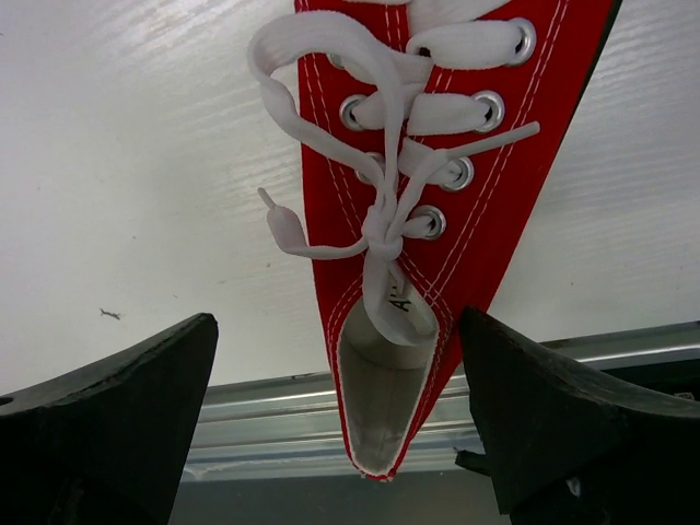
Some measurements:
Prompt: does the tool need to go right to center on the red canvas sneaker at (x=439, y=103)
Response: Yes.

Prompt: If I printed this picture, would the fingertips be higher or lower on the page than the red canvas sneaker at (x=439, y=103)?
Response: Lower.

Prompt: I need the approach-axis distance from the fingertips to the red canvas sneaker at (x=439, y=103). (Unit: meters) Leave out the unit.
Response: 0.013

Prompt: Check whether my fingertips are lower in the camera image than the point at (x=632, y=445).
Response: No.

